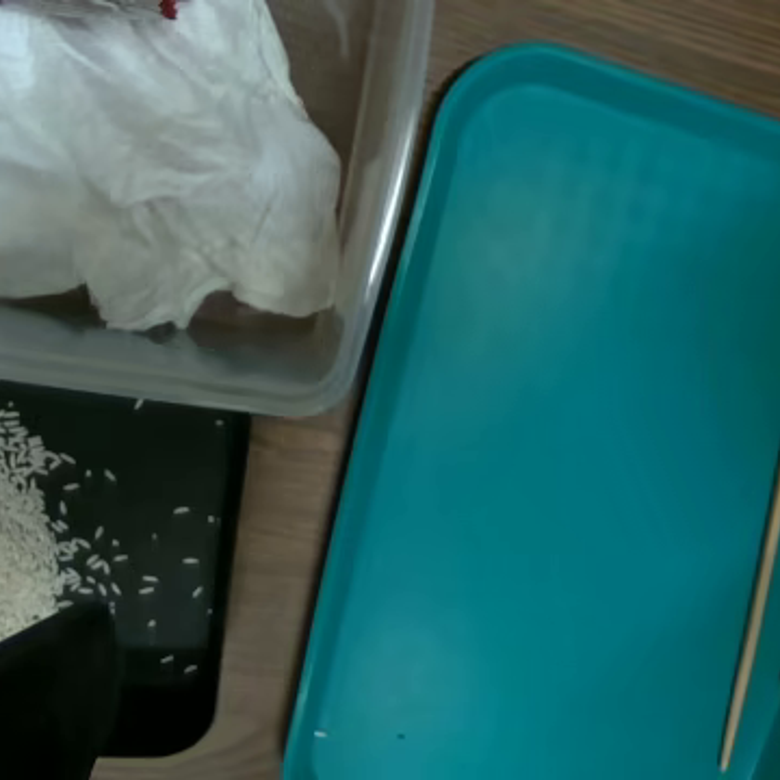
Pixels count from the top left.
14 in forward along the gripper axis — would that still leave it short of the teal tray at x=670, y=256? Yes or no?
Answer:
no
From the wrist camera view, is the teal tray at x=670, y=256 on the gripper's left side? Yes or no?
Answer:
no
